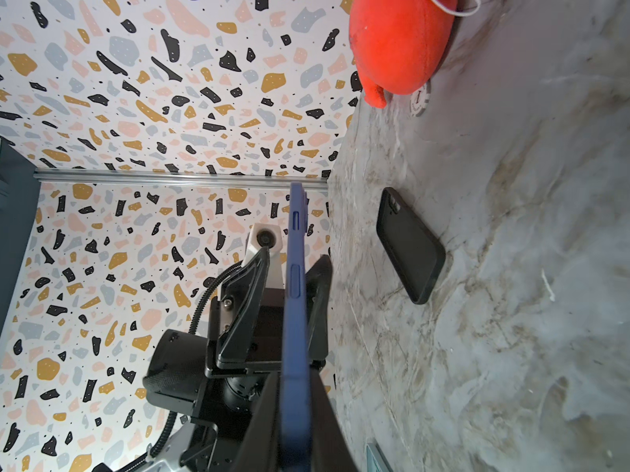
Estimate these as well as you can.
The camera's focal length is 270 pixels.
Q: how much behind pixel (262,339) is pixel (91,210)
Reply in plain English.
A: Pixel (91,210) is farther by 23 inches.
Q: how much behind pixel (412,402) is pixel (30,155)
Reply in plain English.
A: Pixel (30,155) is farther by 16 inches.
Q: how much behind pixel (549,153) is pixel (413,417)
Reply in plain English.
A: Pixel (413,417) is farther by 6 inches.
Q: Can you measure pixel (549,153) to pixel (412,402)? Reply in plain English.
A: About 11 inches apart.
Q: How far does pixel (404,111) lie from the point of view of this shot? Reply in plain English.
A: About 14 inches from the camera.
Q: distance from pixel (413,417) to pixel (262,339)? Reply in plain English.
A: They're about 9 inches apart.
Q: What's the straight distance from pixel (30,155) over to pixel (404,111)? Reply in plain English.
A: Roughly 41 inches.
